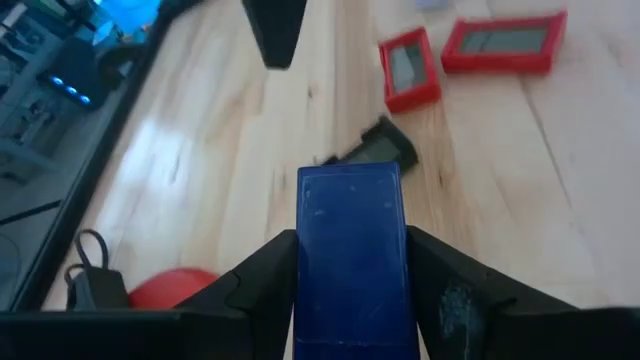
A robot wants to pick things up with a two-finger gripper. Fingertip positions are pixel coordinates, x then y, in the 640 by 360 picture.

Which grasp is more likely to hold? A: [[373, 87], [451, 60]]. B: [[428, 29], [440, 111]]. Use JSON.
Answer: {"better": "B", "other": "blocked"}

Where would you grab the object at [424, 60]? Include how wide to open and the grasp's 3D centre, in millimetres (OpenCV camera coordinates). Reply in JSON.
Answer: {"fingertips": [[371, 57], [447, 106]], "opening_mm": 88, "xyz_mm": [60, -75, 232]}

